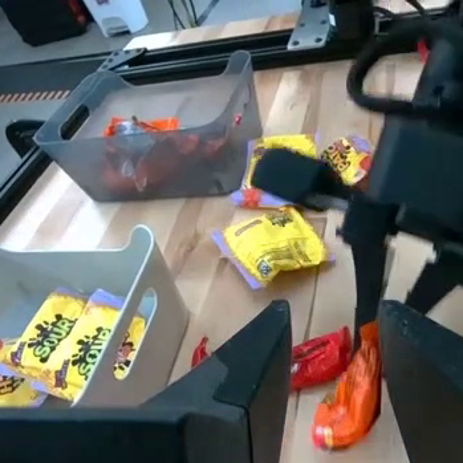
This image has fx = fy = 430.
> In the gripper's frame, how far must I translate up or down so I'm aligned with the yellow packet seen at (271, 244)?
down: 2.4 in
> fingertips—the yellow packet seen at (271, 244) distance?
9.0 in
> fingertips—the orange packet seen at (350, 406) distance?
5.3 in
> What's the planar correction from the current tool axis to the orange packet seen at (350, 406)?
right: 0.7 in and down: 4.0 in
